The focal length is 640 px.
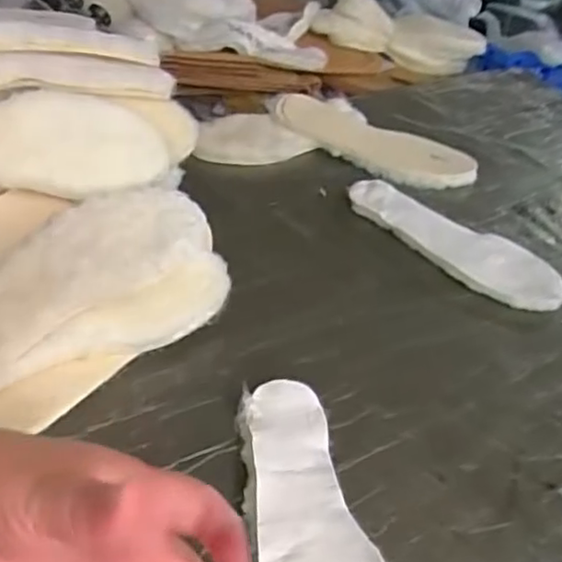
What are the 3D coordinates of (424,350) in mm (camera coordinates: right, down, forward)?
(145, 71, 651)

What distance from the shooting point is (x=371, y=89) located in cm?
105.8

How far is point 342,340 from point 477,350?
0.140 meters

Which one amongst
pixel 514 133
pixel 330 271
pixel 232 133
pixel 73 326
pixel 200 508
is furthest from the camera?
pixel 514 133

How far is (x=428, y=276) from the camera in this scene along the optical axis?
734 mm

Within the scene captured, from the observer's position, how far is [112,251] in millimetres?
553

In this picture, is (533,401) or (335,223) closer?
(533,401)

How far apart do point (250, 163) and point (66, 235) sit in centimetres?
34.1

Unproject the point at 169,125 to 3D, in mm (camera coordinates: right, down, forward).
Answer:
(-116, -162, 657)

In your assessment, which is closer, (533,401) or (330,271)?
(533,401)

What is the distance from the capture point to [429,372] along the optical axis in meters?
0.629

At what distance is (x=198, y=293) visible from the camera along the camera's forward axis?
0.580m

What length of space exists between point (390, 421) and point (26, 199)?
15.29 inches

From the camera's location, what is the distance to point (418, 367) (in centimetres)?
63.3

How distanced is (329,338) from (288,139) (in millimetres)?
335

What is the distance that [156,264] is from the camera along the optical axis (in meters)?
0.556

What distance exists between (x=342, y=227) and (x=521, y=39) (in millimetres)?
747

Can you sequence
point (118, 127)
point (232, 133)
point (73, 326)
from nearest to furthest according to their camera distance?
1. point (73, 326)
2. point (118, 127)
3. point (232, 133)

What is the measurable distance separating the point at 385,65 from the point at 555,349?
0.648 meters

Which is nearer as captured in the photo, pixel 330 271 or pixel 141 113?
pixel 141 113

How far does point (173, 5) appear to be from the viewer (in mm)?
1066

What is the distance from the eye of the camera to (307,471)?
513 millimetres

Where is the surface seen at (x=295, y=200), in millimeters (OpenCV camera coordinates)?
(18, -102, 799)
